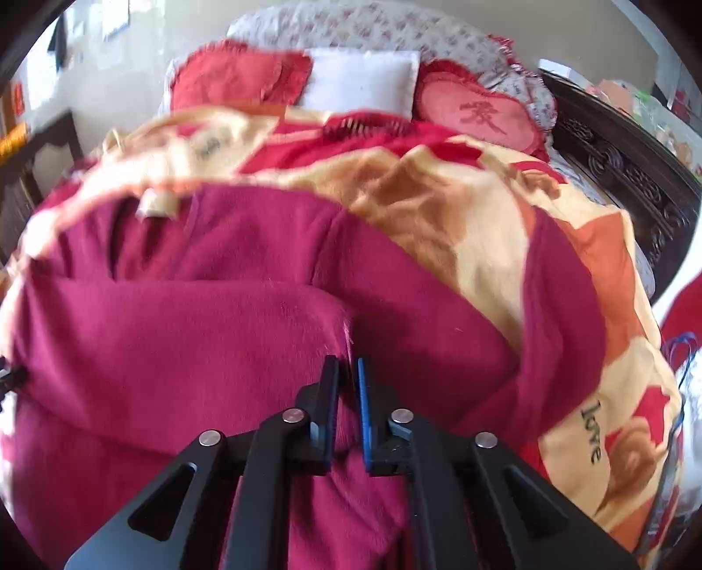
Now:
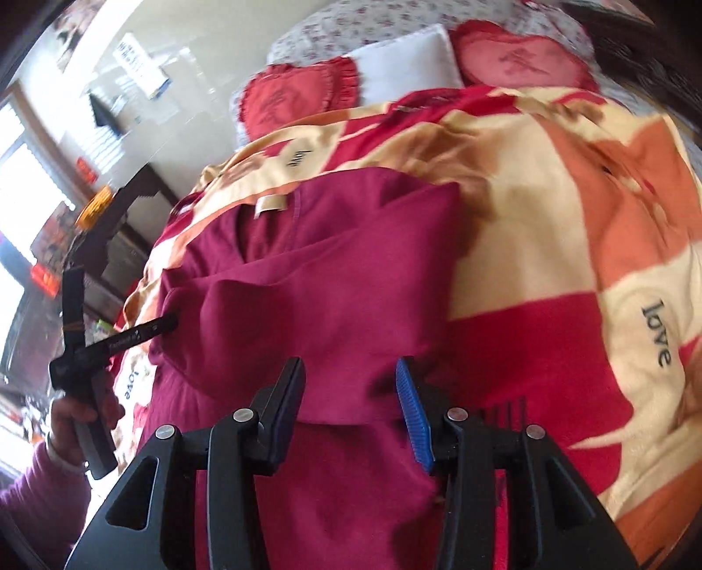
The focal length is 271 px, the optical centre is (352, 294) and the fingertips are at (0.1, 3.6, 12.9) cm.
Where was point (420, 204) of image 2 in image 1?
[370, 264]
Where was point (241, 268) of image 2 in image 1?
[106, 286]
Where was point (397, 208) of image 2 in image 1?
[338, 266]
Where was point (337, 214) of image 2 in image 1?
[243, 248]
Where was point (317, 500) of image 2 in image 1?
out of view
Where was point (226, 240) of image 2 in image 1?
[97, 238]
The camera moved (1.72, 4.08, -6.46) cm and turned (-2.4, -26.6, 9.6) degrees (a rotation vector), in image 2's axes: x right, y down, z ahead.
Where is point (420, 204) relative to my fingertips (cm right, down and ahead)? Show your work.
Match in image 1: (370, 264)
Lens distortion: small
Corrected for the turn = (370, 264) rotated by (2.4, 26.6, -9.6) degrees = (503, 232)
Parallax in x = 503 − 420 = 83 px
Pixels from centre = 503 − 352 = 151 px
Depth = (focal length × move right − pixels from centre × move ahead) ÷ parallax = (271 × 1.72 − 151 × (-6.46)) ÷ 83 = (466.12 − (-975.46)) ÷ 83 = 1441.58 ÷ 83 = 17.4 cm
Right of the camera ≈ 4.7 cm
Down from the camera ≈ -6.1 cm
From the fingertips = (right, down, depth) − fingertips = (4.7, -6.1, 17.4) − (0.1, 3.6, 12.9) = (4.6, -9.7, 4.5) cm
Would closing now pinch that exact spot? no
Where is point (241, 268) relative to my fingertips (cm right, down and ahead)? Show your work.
Match in image 1: (106, 286)
Lens distortion: too large to triangulate
Depth ≈ 27.7 cm
Right of the camera ≈ -12.1 cm
Down from the camera ≈ -2.9 cm
From the fingertips = (right, down, depth) − fingertips = (-12.1, -2.9, 27.7) − (0.1, 3.6, 12.9) = (-12.2, -6.5, 14.8) cm
Would closing now pinch that exact spot? no
